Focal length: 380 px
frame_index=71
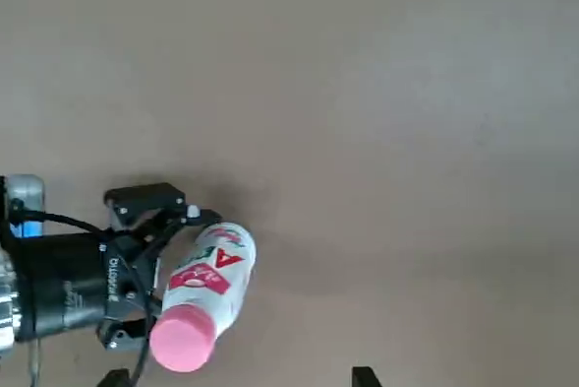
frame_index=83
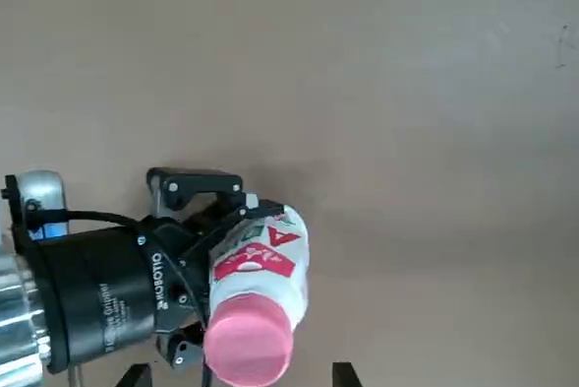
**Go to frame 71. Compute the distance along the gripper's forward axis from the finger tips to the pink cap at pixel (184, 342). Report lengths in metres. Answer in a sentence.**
The forward distance from the fingertips along the gripper's axis to the pink cap at pixel (184, 342) is 0.080 meters.

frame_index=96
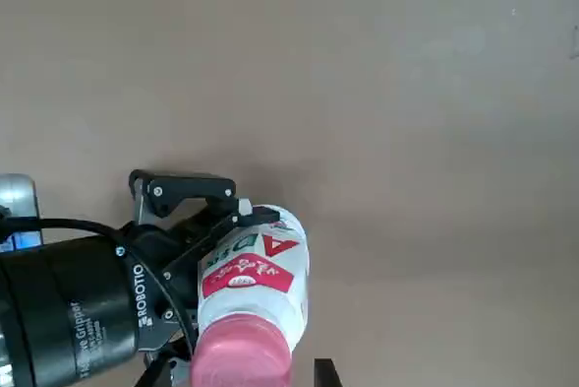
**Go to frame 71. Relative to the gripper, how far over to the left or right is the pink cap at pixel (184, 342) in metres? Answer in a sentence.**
Relative to the jaws, the side-to-side position of the pink cap at pixel (184, 342) is 0.043 meters to the left.

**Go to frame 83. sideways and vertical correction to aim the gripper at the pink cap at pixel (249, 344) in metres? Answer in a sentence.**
Getting the TCP in line with the pink cap at pixel (249, 344) takes 0.001 meters to the right and 0.006 meters up.

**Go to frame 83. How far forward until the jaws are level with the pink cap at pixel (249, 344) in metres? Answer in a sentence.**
Along where the gripper points, the separation between its tips and the pink cap at pixel (249, 344) is 0.013 meters.

